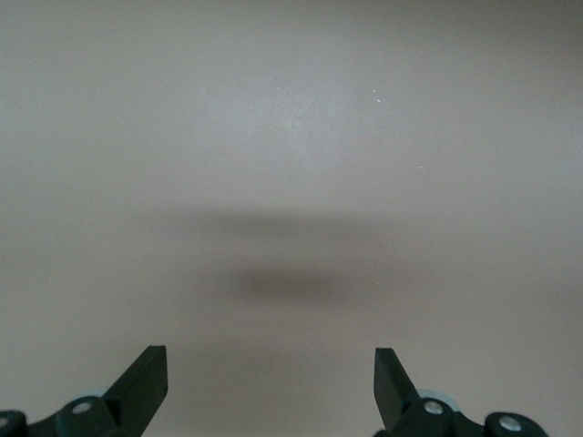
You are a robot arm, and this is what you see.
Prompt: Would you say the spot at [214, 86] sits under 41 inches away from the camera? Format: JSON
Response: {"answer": true}

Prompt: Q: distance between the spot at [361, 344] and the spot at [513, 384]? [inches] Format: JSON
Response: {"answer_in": 8.9}

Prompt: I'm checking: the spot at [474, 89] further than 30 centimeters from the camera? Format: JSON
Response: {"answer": true}

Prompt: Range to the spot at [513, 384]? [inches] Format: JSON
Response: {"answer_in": 19.8}

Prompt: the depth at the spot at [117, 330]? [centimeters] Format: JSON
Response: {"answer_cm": 48.3}

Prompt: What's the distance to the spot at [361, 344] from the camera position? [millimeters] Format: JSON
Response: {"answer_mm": 500}

